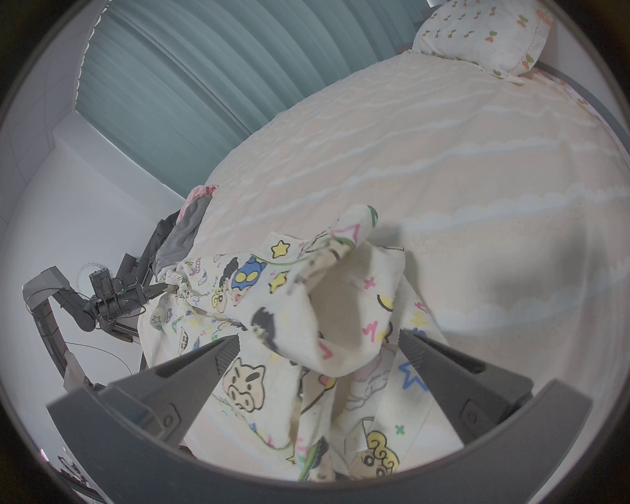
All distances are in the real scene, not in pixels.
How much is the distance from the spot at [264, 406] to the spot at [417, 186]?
21.9 centimeters.
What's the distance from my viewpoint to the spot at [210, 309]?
20.3 centimeters.
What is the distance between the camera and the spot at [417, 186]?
13.9 centimeters.
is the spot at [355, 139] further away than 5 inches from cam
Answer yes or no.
Yes.
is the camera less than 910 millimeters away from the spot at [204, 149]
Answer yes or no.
No.
